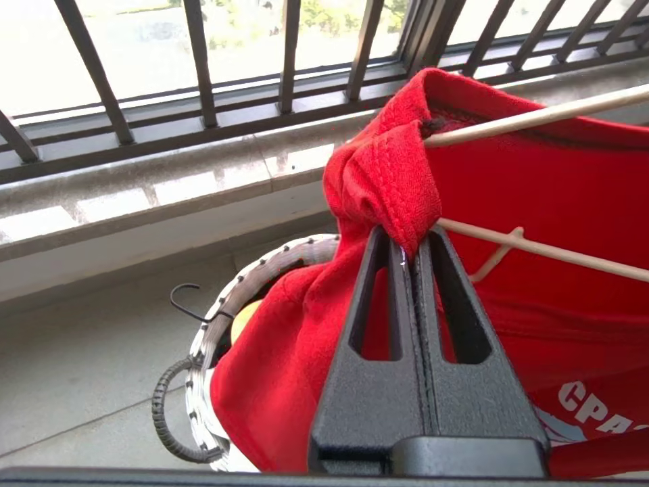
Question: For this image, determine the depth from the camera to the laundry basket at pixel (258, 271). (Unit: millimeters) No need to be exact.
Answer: about 656 millimeters

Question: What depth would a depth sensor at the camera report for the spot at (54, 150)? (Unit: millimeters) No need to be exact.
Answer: about 665 millimeters

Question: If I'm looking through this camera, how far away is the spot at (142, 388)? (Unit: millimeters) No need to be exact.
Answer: about 874 millimeters

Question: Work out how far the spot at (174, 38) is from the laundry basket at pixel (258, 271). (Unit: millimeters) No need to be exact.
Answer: about 351 millimeters

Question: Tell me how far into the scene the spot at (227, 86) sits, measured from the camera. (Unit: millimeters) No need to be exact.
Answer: about 759 millimeters

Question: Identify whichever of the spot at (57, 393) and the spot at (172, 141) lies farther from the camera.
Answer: the spot at (57, 393)

